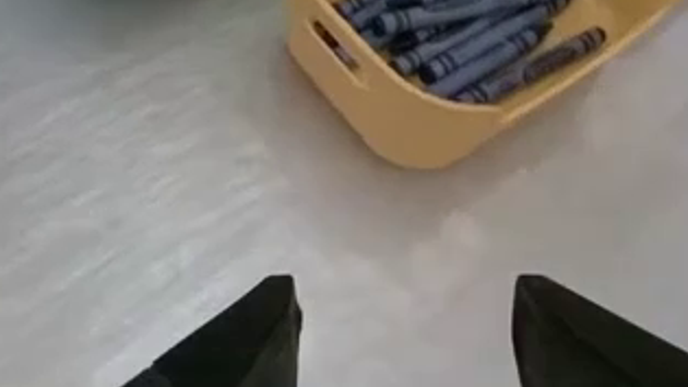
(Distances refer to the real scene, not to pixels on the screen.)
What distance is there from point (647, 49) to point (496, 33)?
83 mm

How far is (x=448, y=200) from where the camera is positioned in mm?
270

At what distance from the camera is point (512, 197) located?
275 millimetres

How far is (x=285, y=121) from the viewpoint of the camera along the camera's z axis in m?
0.272

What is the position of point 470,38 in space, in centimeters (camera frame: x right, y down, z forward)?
(5.2, -6.3, 28.9)

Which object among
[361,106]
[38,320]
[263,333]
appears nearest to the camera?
[263,333]

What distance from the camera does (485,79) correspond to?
0.285 meters

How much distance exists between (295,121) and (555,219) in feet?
0.352

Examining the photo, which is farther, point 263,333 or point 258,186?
point 258,186

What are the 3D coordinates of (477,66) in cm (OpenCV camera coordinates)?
(5.3, -5.1, 28.3)

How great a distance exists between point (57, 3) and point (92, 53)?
2.8 cm

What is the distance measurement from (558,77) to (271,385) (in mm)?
244

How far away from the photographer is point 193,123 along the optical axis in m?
0.264

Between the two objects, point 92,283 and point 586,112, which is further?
point 586,112

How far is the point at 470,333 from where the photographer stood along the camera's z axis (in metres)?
0.248

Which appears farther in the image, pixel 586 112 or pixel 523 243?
pixel 586 112

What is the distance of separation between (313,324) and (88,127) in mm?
107

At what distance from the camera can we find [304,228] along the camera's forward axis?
10.00 inches

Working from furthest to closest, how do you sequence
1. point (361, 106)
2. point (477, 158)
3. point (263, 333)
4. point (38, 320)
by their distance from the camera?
1. point (477, 158)
2. point (361, 106)
3. point (38, 320)
4. point (263, 333)

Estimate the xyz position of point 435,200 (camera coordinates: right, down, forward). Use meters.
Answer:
(0.035, 0.002, 0.269)

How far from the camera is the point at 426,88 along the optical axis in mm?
277

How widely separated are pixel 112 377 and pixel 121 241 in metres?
0.045

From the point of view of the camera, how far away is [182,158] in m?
0.257
